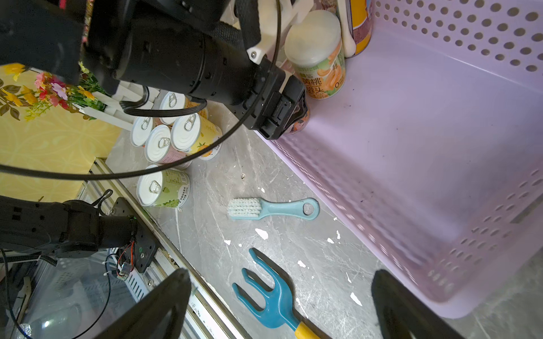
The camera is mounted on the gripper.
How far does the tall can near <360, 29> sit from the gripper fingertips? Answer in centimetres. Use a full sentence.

Right now, the tall can near <360, 29> is 31.9 centimetres from the gripper tips.

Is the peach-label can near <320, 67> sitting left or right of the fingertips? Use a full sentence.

Relative to my fingers, the peach-label can near <320, 67> is on my right.

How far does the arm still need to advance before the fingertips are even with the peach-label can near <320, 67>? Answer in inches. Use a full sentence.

The remaining forward travel before the fingers are even with the peach-label can near <320, 67> is 8.8 inches.

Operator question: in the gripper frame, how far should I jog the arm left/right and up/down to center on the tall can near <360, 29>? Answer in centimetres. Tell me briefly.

Shift 11.7 centimetres right and 13.4 centimetres up.

